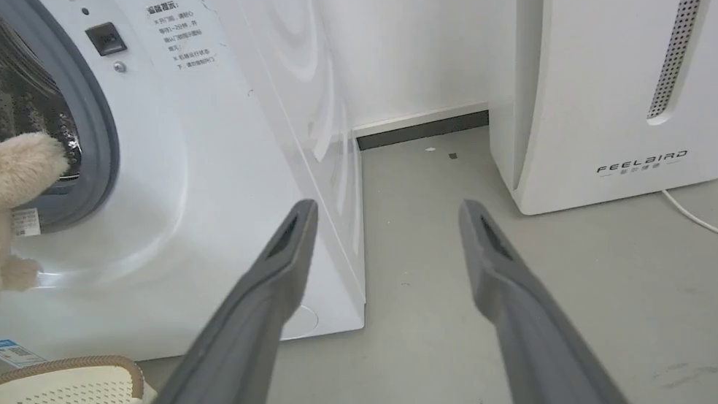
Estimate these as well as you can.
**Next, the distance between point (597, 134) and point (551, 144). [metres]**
0.066 m

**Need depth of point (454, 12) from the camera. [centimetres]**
71.3 cm

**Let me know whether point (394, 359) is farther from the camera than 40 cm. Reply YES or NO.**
YES

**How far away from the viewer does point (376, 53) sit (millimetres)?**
783 mm

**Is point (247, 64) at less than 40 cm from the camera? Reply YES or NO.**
YES

